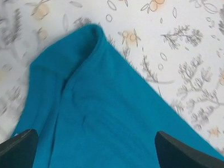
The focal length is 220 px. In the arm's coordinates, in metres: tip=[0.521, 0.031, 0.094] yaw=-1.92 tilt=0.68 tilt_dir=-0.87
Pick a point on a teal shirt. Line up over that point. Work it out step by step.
Teal shirt: pixel (95, 158)
Where the gripper would land: (67, 106)
Offset right in the image ~ 0.030 m
Offset up in the image ~ -0.064 m
Image right, in the arm's axes = (cos(yaw), sin(yaw)) = (cos(-1.92), sin(-1.92)) = (-0.342, -0.940)
Image up, in the arm's axes = (-sin(yaw), cos(yaw)) = (0.940, -0.342)
Move = offset right * image right + offset up * image up = 0.030 * (-0.342, -0.940) + (-0.064) * (0.940, -0.342) = (-0.070, -0.006) m
Target = tip + move = (0.521, 0.031) + (-0.070, -0.006) = (0.451, 0.025) m
Length of the move = sqrt((-0.070)**2 + (-0.006)**2) = 0.070 m
Lined up already (within 0.02 m)? 0.070 >= 0.02, so no
